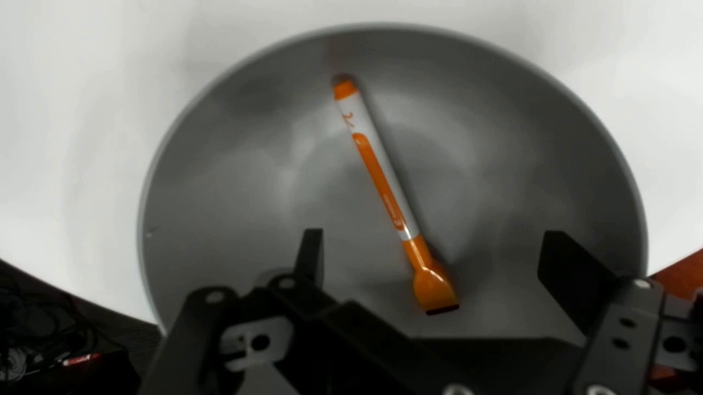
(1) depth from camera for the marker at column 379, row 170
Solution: ~6.6 inches.
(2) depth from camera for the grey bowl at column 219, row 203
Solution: ~6.3 inches.
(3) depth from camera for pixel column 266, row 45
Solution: ~6.8 inches.
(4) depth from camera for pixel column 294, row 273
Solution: ~4.7 inches.
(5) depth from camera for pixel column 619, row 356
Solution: ~3.1 inches.
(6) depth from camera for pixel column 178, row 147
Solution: ~5.2 inches.
